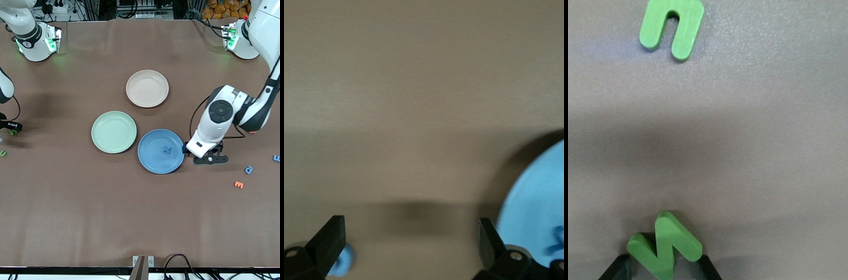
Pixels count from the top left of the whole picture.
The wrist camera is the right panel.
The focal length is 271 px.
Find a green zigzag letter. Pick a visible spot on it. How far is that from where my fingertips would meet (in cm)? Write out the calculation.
Where the fingertips would meet: pixel (663, 267), depth ≈ 16.4 cm
Green zigzag letter: pixel (664, 248), depth ≈ 14.2 cm
Forward = object depth - fingertip depth = 14.2 - 16.4 = -2.2 cm
Right of the fingertips ≈ 0.2 cm
Down from the fingertips ≈ -1.8 cm
Total distance = sqrt(forward^2 + right^2 + down^2) = sqrt((-2.2)^2 + 0.2^2 + (-1.8)^2) = 2.8 cm
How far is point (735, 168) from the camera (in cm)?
13.7
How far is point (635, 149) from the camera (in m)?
0.134
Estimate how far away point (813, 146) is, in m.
0.133
